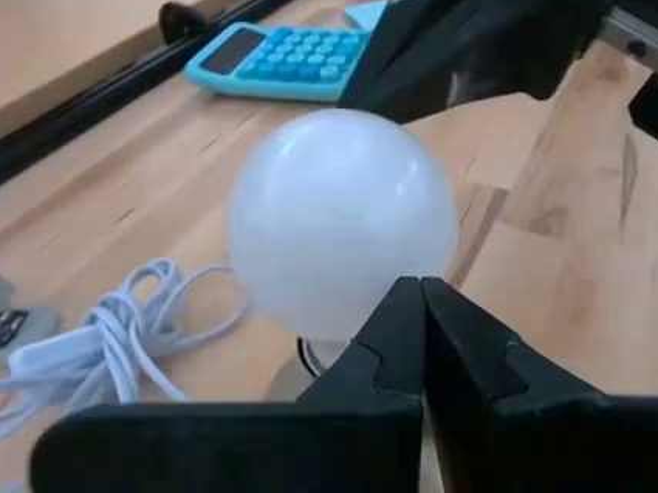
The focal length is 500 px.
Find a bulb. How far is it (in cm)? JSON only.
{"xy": [341, 214], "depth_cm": 12.1}
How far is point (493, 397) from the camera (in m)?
0.060
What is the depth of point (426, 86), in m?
0.154
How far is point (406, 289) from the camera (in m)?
0.097
